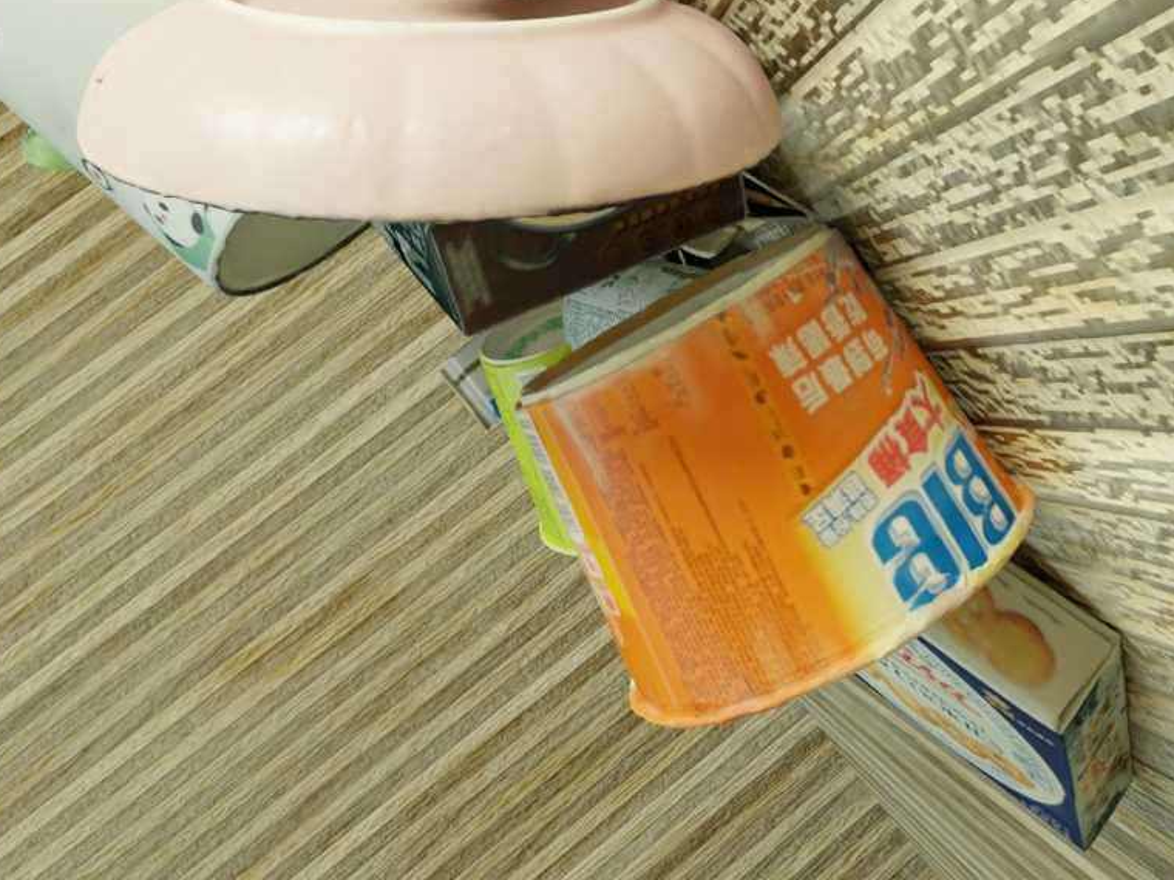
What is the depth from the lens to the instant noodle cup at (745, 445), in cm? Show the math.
Edges: (629, 700), (1034, 499)
True size across the line of sight ≈ 14.8 cm
Size in the image = √((1034 − 629)² + (700 − 499)²) = 452 px
Focal length ≈ 1420 px
Distance = focal length × true size / size in the image = 1420 × 14.8 / 452 = 46.5 cm
